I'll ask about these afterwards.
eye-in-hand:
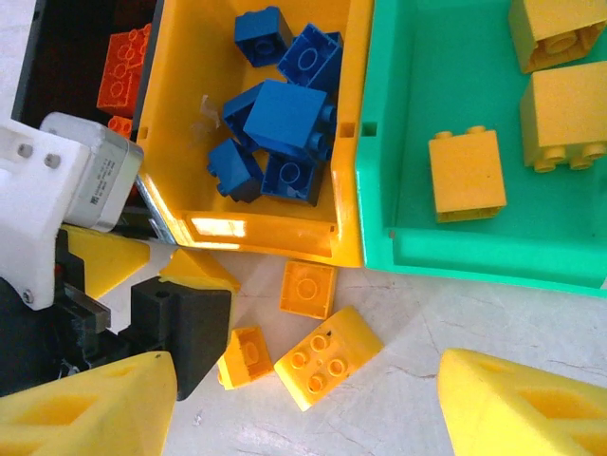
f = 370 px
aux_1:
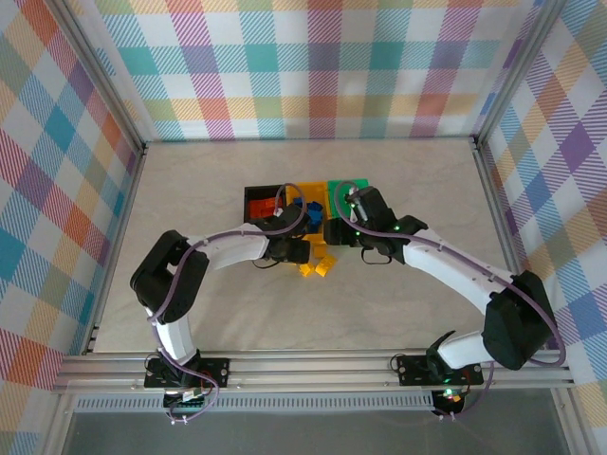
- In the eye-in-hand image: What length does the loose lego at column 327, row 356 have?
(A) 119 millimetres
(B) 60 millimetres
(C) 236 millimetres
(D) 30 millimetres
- (B)
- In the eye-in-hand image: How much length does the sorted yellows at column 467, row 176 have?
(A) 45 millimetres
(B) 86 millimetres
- (A)
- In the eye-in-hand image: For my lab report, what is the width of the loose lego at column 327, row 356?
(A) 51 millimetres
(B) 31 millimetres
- (B)
